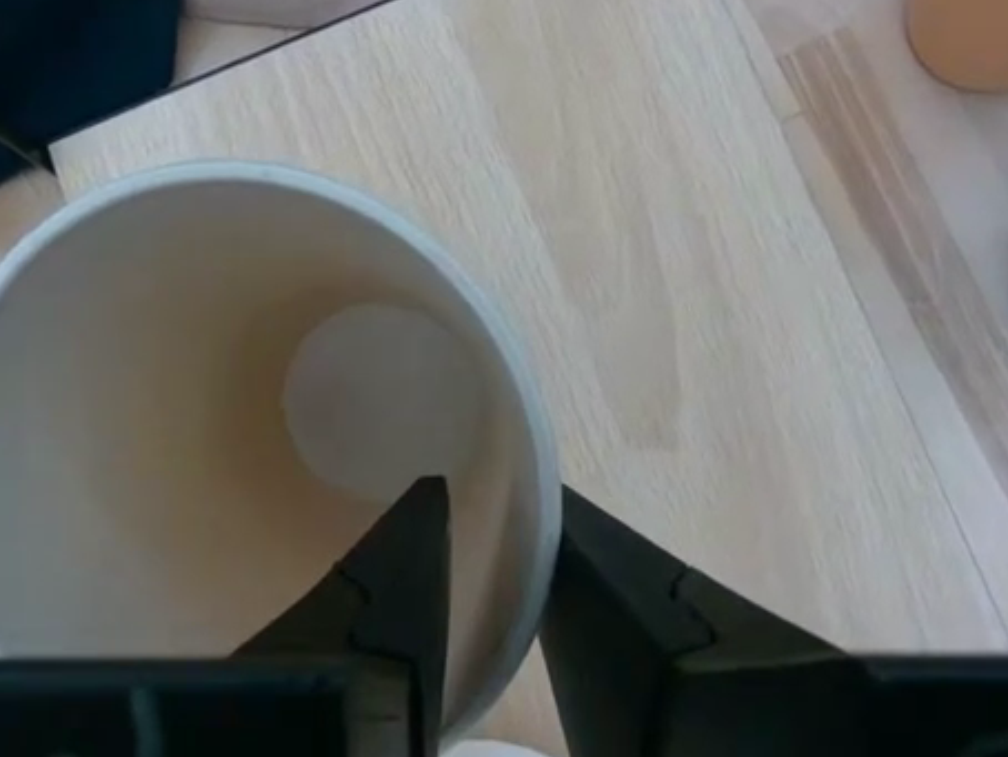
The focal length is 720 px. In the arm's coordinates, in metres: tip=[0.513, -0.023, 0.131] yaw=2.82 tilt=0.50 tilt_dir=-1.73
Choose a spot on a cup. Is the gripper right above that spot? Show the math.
Cup: at (232, 360)
Where the gripper would land: (490, 503)
Offset right in the picture ≈ -0.051 m
Offset up in the picture ≈ 0.029 m
Picture right, in the arm's axes = (cos(yaw), sin(yaw)) = (cos(2.82), sin(2.82)) = (-0.949, 0.316)
Picture up, in the arm's axes = (-sin(yaw), cos(yaw)) = (-0.316, -0.949)
Move = offset right × picture right + offset up × picture up = -0.051 × (-0.949, 0.316) + 0.029 × (-0.316, -0.949) = (0.039, -0.044) m
New position = tip + move = (0.513, -0.023) + (0.039, -0.044) = (0.552, -0.067) m
Length of the move = √(0.039² + (-0.044)²) = 0.059 m
Lined up (within 0.02 m)? 0.059 ≥ 0.02, so no
